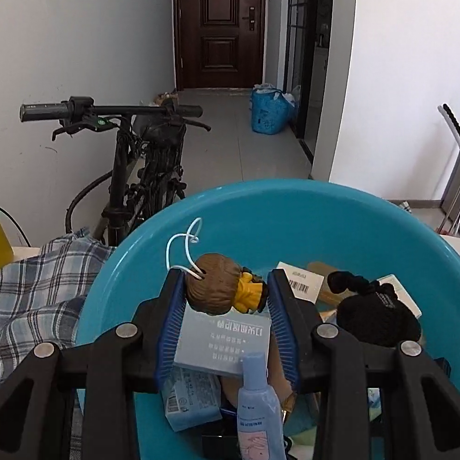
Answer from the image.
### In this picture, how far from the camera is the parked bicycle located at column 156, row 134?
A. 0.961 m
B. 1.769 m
A.

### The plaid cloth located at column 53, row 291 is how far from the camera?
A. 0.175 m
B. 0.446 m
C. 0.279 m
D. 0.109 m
C.

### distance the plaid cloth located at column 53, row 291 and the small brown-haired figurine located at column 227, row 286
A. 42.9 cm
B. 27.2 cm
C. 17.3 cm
B.

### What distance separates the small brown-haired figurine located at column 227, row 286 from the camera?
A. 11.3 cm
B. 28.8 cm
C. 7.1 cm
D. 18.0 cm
A.

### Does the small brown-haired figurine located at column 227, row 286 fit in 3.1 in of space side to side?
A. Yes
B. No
A.

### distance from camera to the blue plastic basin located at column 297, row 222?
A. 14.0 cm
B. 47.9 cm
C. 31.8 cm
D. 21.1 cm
C.

